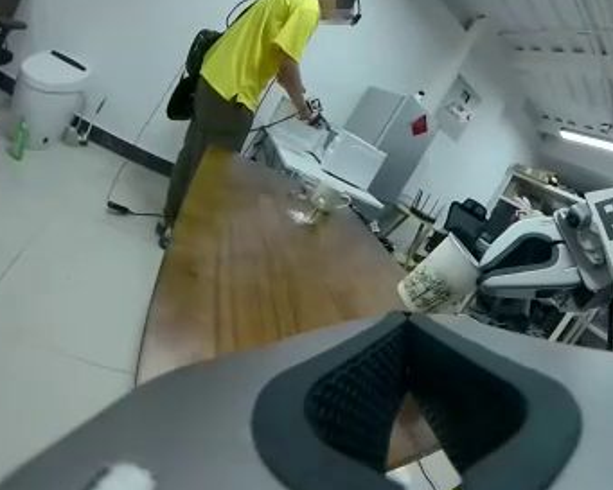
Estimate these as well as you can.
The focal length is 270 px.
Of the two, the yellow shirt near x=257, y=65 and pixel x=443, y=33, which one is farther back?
pixel x=443, y=33
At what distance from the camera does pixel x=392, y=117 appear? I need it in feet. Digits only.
5.7
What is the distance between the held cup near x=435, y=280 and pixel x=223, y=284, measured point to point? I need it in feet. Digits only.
0.9
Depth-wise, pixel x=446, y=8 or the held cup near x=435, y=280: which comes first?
held cup near x=435, y=280
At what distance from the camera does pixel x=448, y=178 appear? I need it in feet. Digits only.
8.7
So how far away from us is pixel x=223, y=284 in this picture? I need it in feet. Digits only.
1.3
